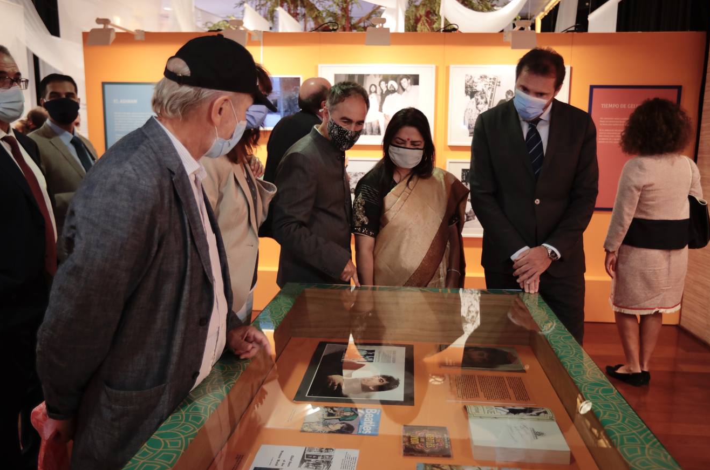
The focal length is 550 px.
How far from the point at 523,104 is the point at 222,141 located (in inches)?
60.8

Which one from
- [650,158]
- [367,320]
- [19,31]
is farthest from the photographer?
[19,31]

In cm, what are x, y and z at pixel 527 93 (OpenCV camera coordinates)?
(78, -64, 249)

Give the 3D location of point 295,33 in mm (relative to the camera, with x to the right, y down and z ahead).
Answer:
(-571, -1931, 5294)

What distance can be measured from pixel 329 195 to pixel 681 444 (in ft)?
8.08

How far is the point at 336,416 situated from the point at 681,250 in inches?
134

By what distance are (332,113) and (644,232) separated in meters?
2.46

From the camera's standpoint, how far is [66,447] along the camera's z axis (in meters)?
1.45

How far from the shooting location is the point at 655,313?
12.9ft

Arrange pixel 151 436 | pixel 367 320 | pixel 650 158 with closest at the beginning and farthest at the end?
1. pixel 151 436
2. pixel 367 320
3. pixel 650 158

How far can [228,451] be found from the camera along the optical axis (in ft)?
3.75

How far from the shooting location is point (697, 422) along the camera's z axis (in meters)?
3.39

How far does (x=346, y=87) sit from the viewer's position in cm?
254

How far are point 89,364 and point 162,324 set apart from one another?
0.18 m

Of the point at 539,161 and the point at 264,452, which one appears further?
the point at 539,161

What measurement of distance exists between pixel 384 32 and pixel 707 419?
3.71m

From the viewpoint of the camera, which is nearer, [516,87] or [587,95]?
[516,87]

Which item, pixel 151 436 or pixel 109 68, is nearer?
pixel 151 436

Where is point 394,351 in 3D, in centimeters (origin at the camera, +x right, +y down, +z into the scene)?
(13, 37, 177)

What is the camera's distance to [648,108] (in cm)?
361

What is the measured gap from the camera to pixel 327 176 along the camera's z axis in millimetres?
2527

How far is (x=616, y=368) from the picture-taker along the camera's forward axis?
4.15 m

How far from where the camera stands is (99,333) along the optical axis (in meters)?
1.22
